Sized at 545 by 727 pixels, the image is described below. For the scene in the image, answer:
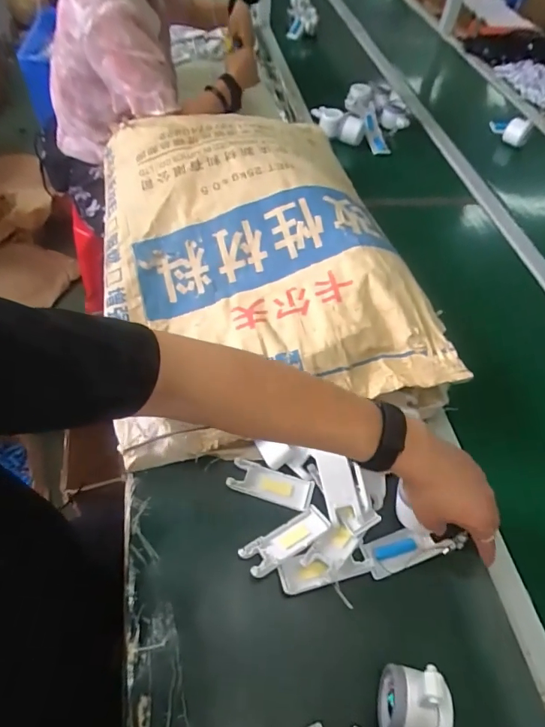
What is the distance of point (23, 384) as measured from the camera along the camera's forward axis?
12.65 inches

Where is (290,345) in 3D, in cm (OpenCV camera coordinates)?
(2.5, -2.4, 59.6)

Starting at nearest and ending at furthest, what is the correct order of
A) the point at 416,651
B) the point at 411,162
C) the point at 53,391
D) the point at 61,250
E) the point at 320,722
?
the point at 53,391 → the point at 320,722 → the point at 416,651 → the point at 411,162 → the point at 61,250

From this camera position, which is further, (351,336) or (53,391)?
(351,336)

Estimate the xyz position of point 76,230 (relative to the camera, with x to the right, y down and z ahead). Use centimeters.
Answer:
(-62.0, -42.0, 141.7)

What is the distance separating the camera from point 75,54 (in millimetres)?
1058

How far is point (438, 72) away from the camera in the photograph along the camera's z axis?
2163mm

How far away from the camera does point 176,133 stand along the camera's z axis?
88.0 centimetres

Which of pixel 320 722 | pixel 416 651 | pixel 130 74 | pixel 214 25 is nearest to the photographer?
pixel 320 722

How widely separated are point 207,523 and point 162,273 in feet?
1.326

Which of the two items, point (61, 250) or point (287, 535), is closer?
point (287, 535)

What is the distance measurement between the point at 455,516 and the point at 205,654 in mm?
290

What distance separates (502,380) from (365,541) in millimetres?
531

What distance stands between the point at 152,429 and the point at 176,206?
1.358 ft

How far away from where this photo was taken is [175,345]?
372 mm

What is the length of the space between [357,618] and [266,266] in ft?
1.603

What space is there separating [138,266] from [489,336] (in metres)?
0.702

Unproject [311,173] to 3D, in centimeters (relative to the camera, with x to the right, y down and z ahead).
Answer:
(6.9, -33.1, 78.0)

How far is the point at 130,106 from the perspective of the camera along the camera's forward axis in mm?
1079

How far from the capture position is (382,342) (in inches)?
23.43

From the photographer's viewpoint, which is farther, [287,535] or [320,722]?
[287,535]

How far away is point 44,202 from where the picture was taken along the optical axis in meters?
2.072

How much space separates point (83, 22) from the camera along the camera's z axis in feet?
3.305
